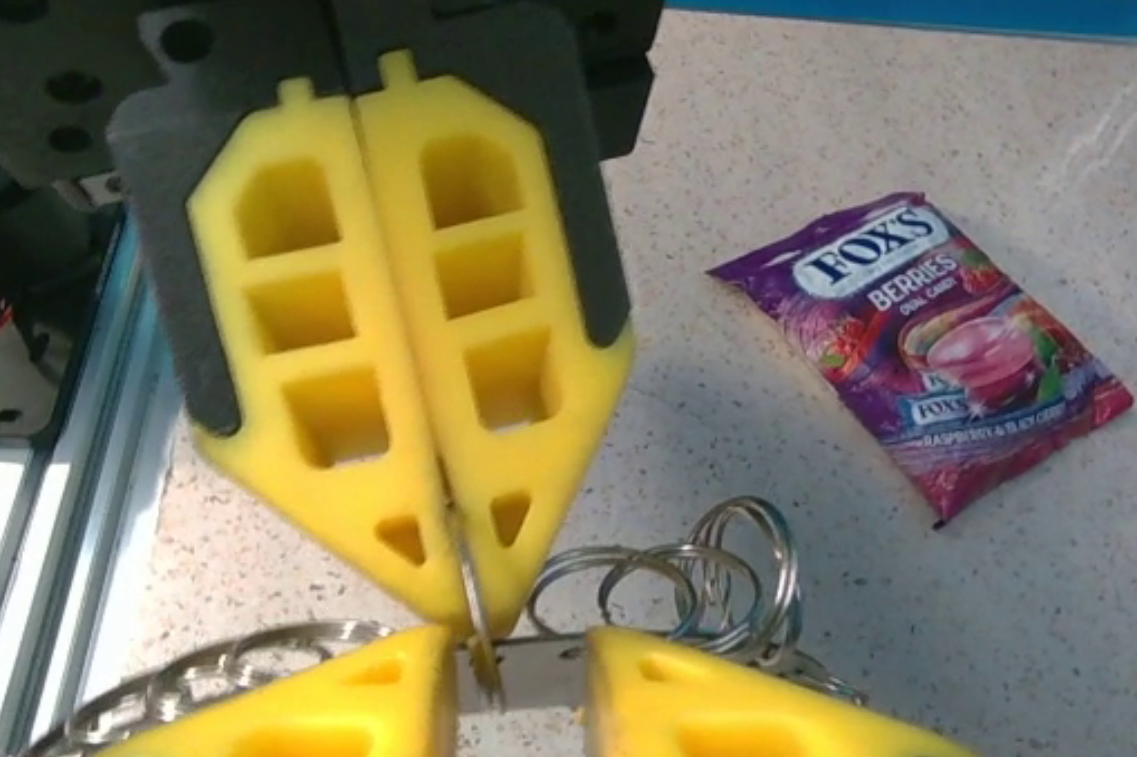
what length is the sweet packet
Answer: 16.2 centimeters
Please tell me the depth of the sweet packet as seen from the camera.
Answer: 40.1 centimeters
